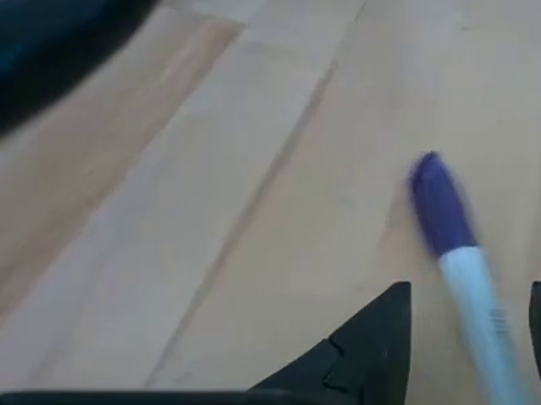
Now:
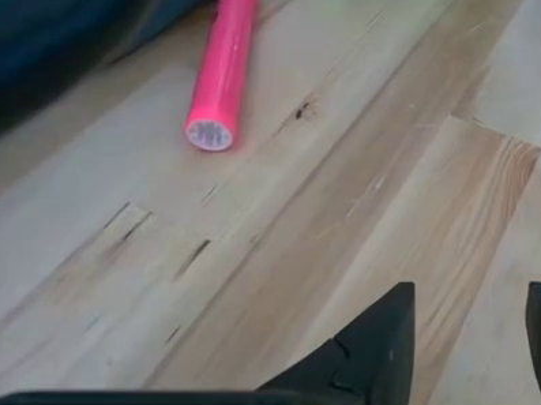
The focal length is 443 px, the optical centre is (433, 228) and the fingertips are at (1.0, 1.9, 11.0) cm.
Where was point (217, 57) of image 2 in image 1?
out of view
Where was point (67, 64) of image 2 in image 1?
out of view
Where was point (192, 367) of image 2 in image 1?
out of view
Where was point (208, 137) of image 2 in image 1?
out of view
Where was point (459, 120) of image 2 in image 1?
[173, 10]
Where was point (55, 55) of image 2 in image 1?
out of view
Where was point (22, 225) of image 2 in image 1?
out of view
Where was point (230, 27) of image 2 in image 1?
out of view
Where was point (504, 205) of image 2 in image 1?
[196, 70]
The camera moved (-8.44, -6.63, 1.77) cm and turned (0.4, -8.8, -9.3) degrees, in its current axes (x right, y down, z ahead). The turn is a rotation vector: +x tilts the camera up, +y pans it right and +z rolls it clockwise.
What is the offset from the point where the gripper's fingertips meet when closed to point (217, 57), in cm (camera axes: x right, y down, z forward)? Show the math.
In image 1: out of view, so can't triangulate
Depth by eye ≈ 19.0 cm
Right of the camera ≈ -9.4 cm
Down from the camera ≈ -7.4 cm
From the fingertips = (right, down, depth) - fingertips = (-9.4, -7.4, 19.0) - (1.0, 1.9, 11.0) = (-10.4, -9.3, 8.0) cm
Between the fingers? no
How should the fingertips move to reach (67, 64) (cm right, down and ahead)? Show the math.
In image 1: out of view, so can't triangulate
Depth by eye ≈ 19.3 cm
Right of the camera ≈ -16.2 cm
Down from the camera ≈ -7.2 cm
From the fingertips = (right, down, depth) - fingertips = (-16.2, -7.2, 19.3) - (1.0, 1.9, 11.0) = (-17.2, -9.1, 8.3) cm
Between the fingers? no
